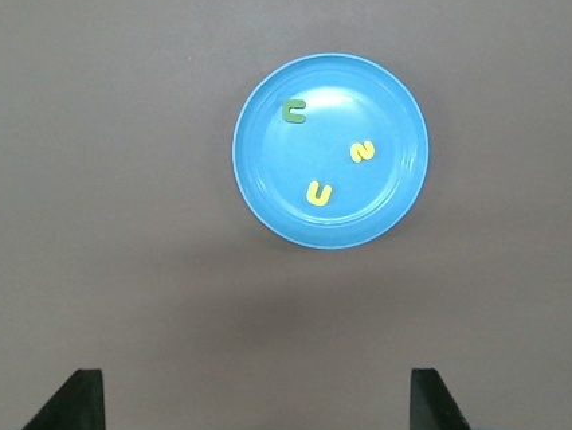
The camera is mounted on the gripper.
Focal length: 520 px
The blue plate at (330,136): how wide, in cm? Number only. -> 19.7
